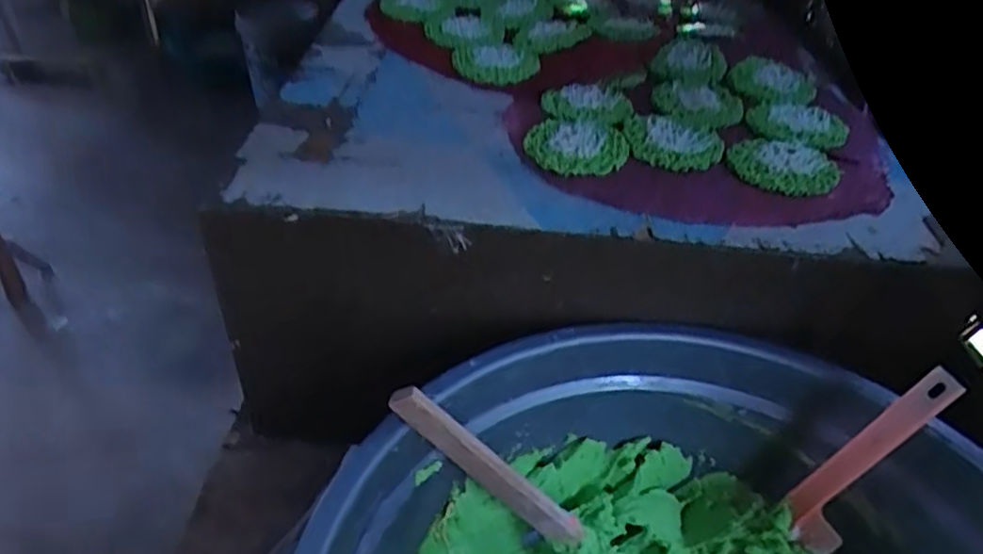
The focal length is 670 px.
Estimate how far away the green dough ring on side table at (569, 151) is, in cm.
51.3
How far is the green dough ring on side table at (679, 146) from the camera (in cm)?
52.8
